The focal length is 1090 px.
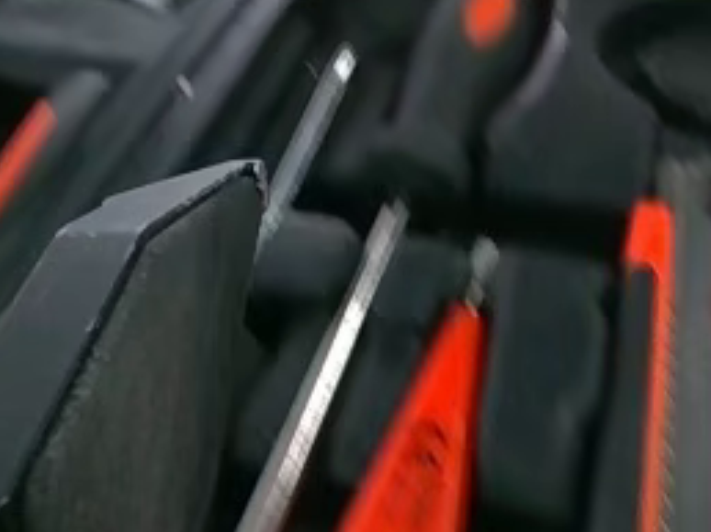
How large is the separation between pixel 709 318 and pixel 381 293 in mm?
59

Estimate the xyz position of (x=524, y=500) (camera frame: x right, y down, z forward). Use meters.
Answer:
(0.026, 0.036, 0.171)

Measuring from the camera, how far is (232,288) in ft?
0.33

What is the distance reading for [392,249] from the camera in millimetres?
205

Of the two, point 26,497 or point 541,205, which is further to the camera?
point 541,205

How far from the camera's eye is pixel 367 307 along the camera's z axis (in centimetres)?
19.6

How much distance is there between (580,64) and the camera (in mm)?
241

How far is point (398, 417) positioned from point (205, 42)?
107 mm

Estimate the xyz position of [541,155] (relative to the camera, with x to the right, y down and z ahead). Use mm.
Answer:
(38, -23, 220)

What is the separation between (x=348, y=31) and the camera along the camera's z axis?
0.882ft

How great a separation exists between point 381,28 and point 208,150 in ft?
0.22

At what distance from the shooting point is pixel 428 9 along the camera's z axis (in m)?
0.27

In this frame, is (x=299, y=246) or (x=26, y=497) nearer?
(x=26, y=497)

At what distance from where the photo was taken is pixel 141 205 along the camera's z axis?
88 millimetres

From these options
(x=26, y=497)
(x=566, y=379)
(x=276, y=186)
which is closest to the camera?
(x=26, y=497)

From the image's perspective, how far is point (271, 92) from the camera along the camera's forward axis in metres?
0.25

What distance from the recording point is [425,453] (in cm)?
17.6

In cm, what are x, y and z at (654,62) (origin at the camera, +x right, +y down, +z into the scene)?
(7.1, -4.9, 25.2)

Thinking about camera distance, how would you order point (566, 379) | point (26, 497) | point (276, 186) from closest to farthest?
point (26, 497) → point (566, 379) → point (276, 186)

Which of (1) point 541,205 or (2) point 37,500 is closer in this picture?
(2) point 37,500

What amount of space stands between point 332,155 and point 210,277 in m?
0.14

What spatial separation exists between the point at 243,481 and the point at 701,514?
0.233ft

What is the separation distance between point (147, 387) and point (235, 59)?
174 millimetres
